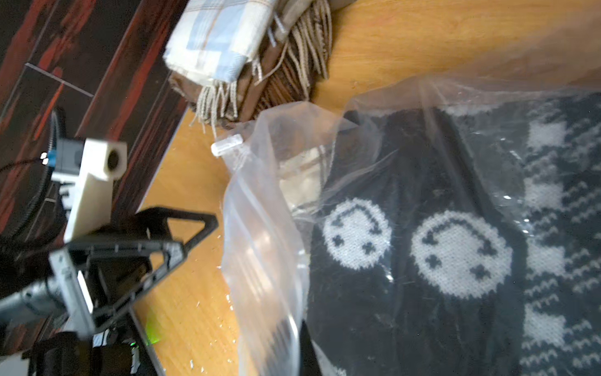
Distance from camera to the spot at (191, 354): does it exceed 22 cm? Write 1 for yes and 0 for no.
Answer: 1
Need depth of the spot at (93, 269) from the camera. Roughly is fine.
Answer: Maybe 20 cm.
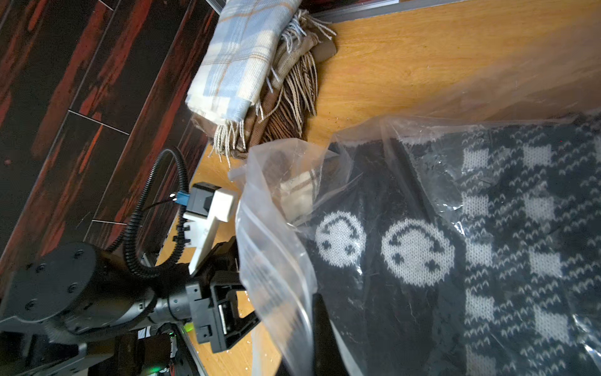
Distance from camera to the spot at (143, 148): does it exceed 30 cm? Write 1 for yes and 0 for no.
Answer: 1
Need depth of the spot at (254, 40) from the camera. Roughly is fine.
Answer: Maybe 35 cm.
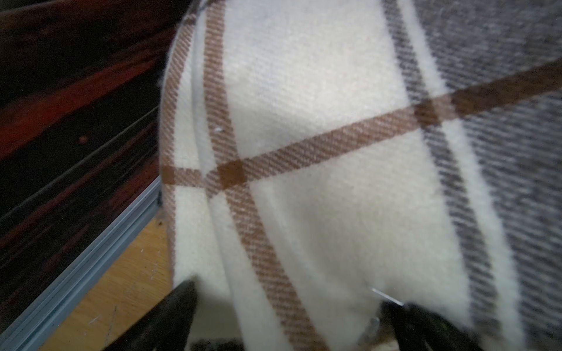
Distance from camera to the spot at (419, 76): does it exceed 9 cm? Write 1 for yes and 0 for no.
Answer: 0
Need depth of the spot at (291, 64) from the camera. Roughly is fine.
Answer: Maybe 7 cm.
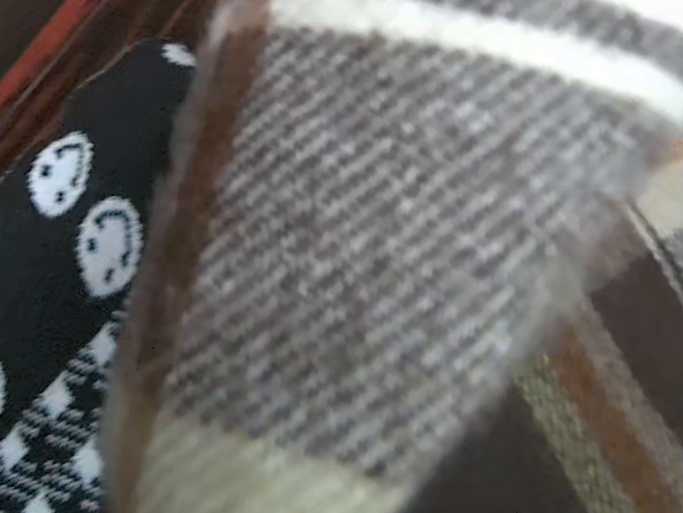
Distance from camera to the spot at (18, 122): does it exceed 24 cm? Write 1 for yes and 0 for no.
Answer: 1
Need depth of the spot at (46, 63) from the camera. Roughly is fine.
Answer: Maybe 53 cm.
